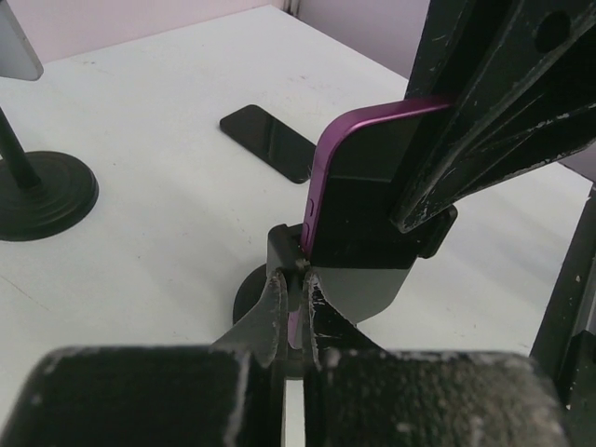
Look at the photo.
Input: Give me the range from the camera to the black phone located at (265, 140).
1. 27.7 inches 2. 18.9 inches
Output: 2. 18.9 inches
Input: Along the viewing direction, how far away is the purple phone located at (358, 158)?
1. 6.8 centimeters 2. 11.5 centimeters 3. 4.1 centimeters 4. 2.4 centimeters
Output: 2. 11.5 centimeters
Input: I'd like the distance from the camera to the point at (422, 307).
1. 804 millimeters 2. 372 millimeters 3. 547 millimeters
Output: 2. 372 millimeters
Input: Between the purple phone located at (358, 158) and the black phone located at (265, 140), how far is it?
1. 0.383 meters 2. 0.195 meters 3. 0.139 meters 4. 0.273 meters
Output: 1. 0.383 meters
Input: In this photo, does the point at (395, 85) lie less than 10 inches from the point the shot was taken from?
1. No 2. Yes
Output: 1. No
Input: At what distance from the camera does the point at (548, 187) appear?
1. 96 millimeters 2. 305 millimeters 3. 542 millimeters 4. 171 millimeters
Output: 3. 542 millimeters
